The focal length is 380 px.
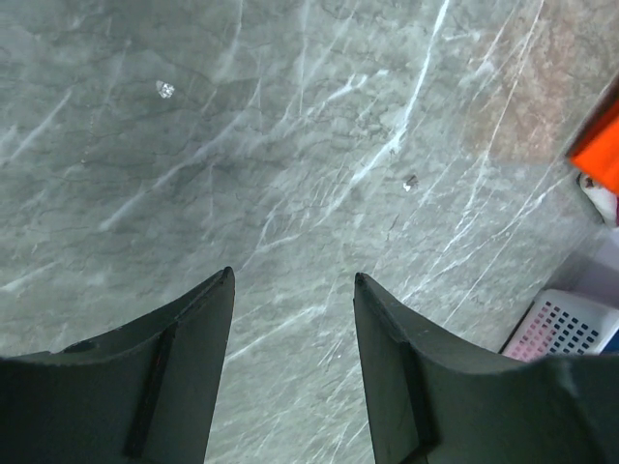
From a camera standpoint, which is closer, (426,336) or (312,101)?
(426,336)

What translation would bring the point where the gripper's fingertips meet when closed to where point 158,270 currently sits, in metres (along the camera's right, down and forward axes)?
(-0.070, 0.000, 0.041)

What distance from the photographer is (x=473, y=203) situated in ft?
1.10

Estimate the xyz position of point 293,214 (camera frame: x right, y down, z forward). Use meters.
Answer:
(-0.009, -0.012, 0.224)

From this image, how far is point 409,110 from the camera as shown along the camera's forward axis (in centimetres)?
23.7

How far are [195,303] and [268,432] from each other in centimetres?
26.6

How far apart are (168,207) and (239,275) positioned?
0.207 ft

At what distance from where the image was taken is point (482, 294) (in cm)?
44.8

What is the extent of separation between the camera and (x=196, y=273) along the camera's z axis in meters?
0.20

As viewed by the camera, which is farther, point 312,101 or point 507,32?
point 507,32

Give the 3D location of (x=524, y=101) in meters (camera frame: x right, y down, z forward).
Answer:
(0.177, -0.109, 0.306)

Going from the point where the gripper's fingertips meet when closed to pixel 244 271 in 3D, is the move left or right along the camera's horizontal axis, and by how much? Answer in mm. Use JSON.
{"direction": "left", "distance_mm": 32}

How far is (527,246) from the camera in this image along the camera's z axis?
46.3cm

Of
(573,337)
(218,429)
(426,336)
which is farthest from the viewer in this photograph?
(573,337)

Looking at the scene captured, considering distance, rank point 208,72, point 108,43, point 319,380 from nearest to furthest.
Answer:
point 108,43 → point 208,72 → point 319,380

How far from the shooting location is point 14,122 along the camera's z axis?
13.1 centimetres

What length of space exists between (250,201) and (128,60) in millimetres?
86

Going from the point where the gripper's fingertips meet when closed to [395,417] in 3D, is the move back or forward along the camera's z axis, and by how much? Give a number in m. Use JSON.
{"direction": "back", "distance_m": 0.069}

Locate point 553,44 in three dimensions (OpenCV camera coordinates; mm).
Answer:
(191, -148, 291)

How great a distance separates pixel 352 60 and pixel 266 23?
2.09 inches

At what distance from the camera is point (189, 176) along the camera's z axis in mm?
177

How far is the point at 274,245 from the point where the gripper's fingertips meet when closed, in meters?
0.08

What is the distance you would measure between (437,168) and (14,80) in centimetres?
25.0

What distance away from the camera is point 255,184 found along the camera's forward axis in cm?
19.9

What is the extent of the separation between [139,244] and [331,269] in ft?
0.43

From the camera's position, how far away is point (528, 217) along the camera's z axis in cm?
42.3

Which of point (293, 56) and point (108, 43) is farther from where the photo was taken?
point (293, 56)
